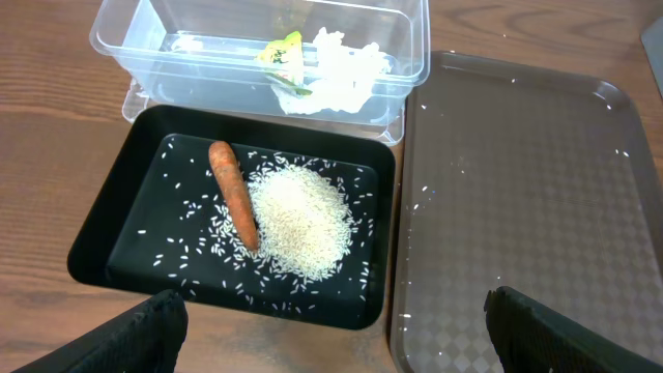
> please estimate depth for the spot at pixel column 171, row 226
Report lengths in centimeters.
Approximately 33.5 cm.
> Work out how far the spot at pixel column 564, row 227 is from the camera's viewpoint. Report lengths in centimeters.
Somewhere near 36.9 cm.
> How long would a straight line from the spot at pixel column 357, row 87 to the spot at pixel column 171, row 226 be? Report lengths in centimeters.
About 23.0 cm apart.
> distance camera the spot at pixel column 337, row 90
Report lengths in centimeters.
The depth is 33.7 cm.
